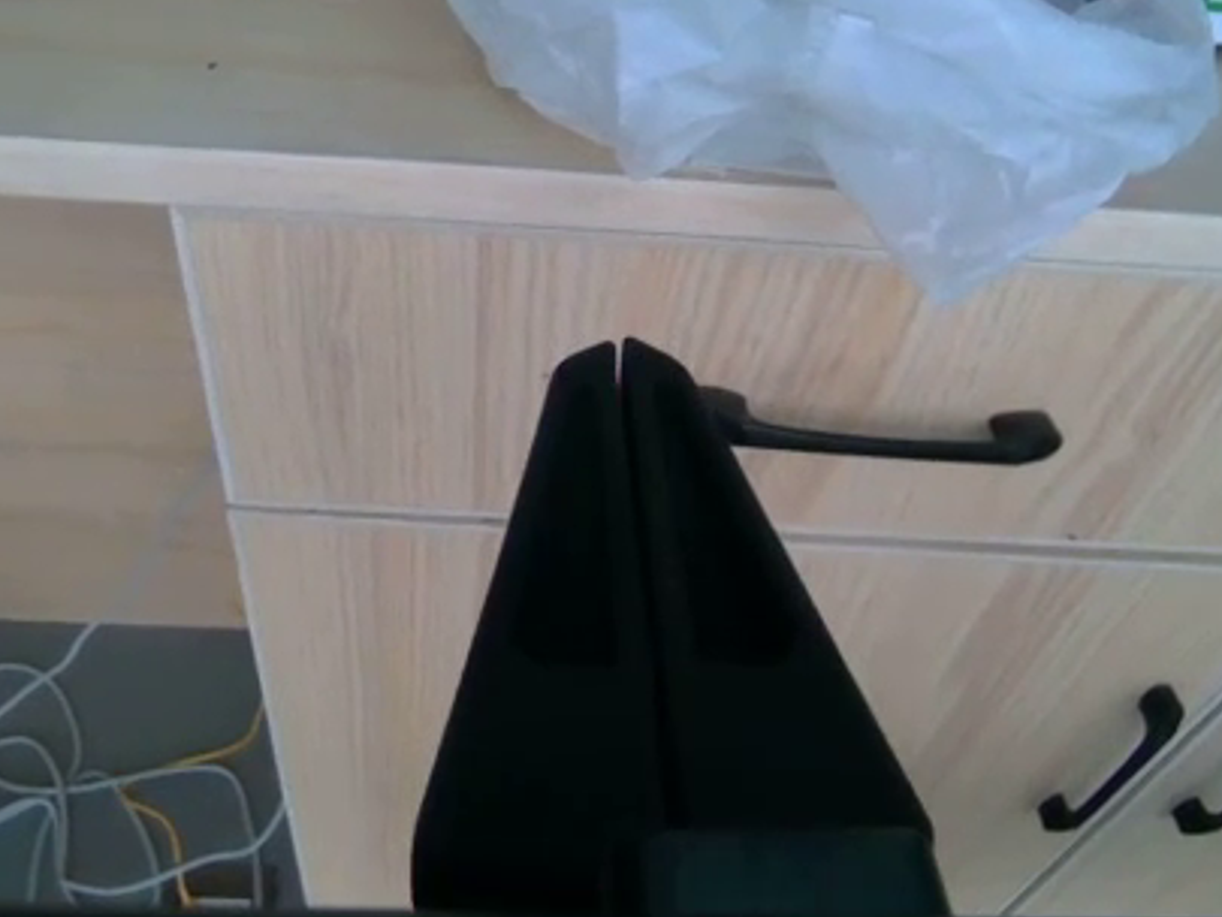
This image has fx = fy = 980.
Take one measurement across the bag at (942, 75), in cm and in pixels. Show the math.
Physical span ≈ 17.9 cm
Opposite edges: (496, 75), (1214, 75)
Apparent span = 1214 - 496 = 718 px
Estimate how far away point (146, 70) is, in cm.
28.5
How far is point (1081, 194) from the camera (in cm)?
19.2
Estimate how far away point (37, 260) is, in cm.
82.1
